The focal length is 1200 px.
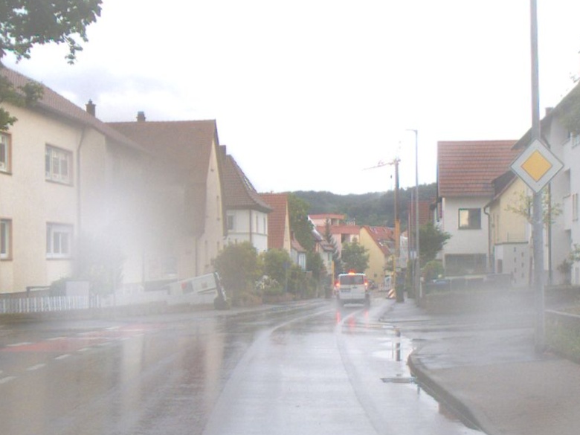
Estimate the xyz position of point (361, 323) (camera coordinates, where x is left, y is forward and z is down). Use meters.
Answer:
(-4.04, 67.40, 5.65)

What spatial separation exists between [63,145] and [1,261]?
8.53 m

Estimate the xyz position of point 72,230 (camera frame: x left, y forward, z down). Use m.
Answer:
(8.82, 48.60, 0.51)

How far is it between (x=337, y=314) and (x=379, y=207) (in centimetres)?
4965

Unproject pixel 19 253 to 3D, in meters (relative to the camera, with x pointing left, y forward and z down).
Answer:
(9.40, 41.70, 1.19)

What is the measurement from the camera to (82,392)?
49818 mm

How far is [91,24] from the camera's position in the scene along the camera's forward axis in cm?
1578

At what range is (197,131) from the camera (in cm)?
7422

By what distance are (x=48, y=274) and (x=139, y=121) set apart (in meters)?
31.4

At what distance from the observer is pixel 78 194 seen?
1939 inches

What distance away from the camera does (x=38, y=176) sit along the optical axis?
43918mm

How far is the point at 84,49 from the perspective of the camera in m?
19.2

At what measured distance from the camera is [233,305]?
215 ft

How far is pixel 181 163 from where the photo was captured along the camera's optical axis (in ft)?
237

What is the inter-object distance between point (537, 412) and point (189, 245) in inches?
2329

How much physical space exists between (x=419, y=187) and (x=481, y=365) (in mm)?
2715

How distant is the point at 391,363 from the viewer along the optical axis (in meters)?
18.1

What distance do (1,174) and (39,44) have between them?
2475 centimetres
